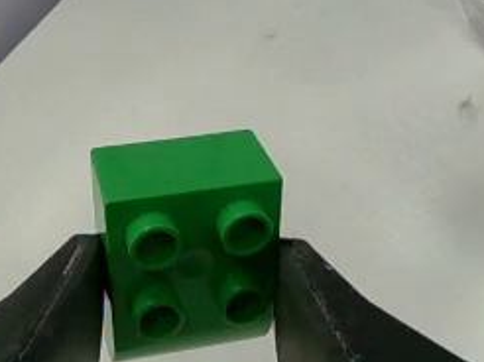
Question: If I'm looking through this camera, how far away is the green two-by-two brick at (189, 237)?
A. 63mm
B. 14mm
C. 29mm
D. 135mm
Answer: D

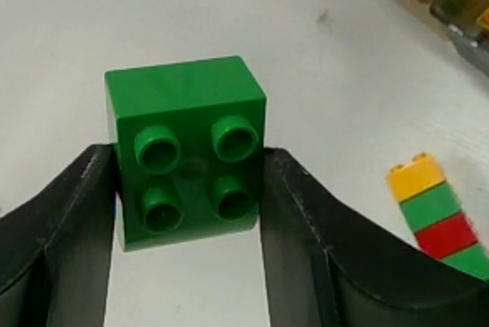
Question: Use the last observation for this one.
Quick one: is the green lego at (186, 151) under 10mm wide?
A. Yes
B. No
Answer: B

